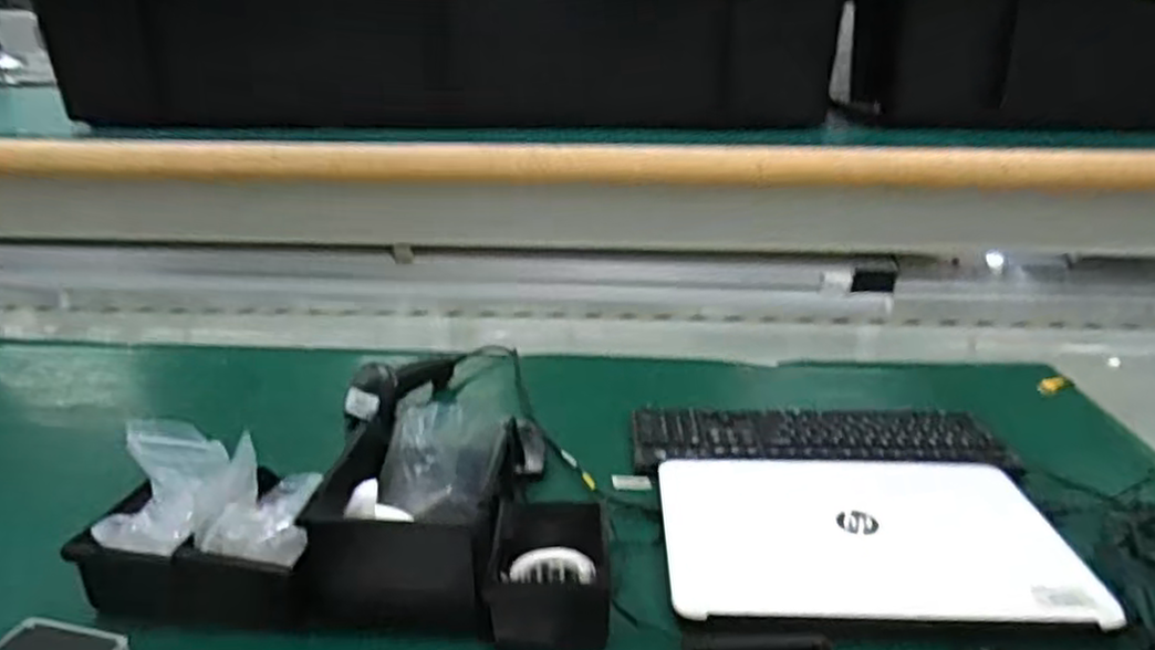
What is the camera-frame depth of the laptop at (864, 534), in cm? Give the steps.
Edge pixels: (667, 580), (1111, 592)
Physical size across the line of sight ≈ 43.6 cm
Size in pixels = √((1111 − 667)² + (592 − 580)²) = 444 px
Focal length ≈ 800 px
Distance from the camera = focal length × physical size / size in pixels = 800 × 43.6 / 444 = 78.6 cm
